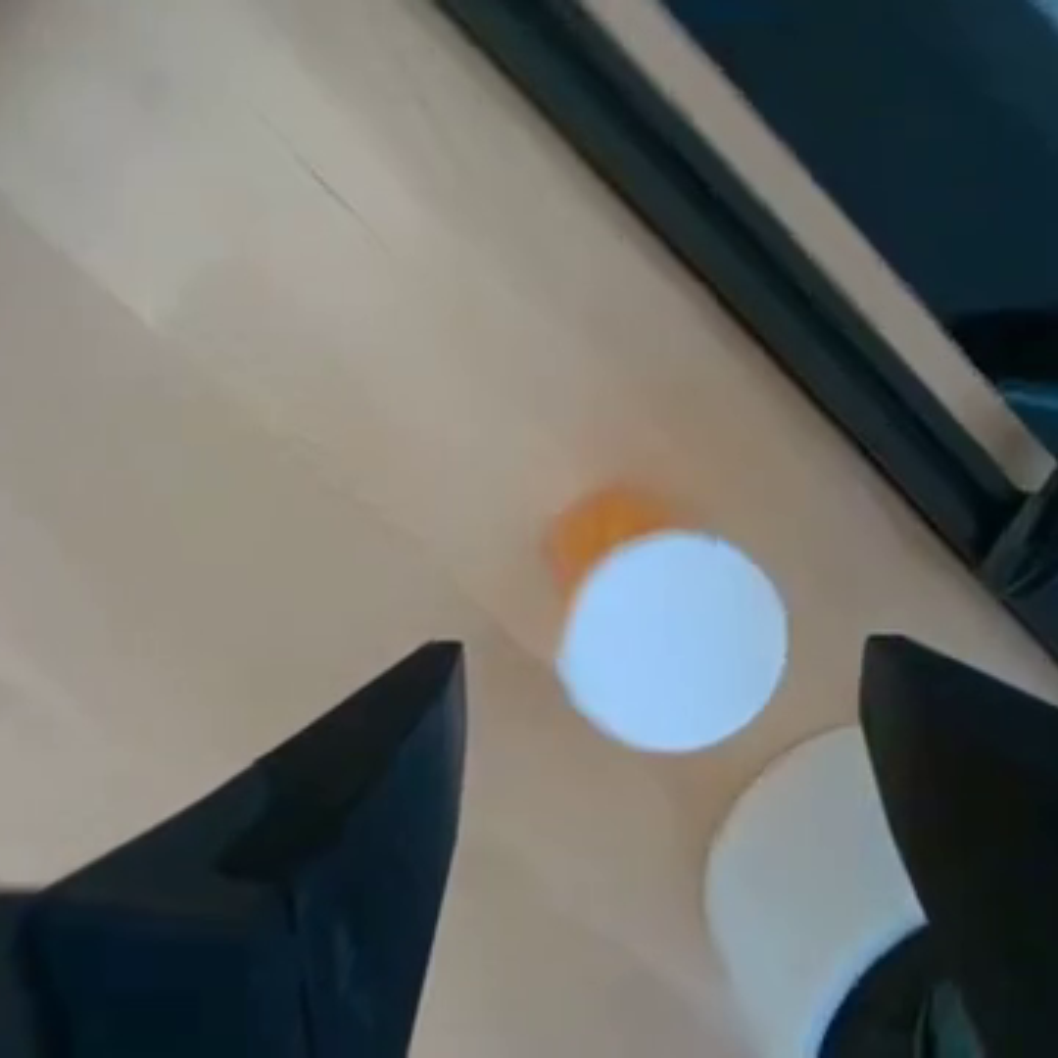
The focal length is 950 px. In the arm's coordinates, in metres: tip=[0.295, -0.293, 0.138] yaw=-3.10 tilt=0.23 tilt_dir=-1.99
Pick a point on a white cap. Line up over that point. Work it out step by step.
White cap: at (671, 659)
Where the gripper would land: (558, 506)
Offset right in the image: about 0.017 m
Offset up in the image: about -0.023 m
Image right, in the arm's axes = (cos(yaw), sin(yaw)) = (cos(-3.10), sin(-3.10)) = (-0.999, -0.042)
Image up, in the arm's axes = (-sin(yaw), cos(yaw)) = (0.042, -0.999)
Move = offset right * image right + offset up * image up = 0.017 * (-0.999, -0.042) + (-0.023) * (0.042, -0.999) = (-0.018, 0.022) m
Target = tip + move = (0.295, -0.293) + (-0.018, 0.022) = (0.277, -0.271) m
Distance to move = sqrt((-0.018)^2 + 0.022^2) = 0.028 m
Lined up before moving (within 0.02 m)? 0.028 >= 0.02, so no
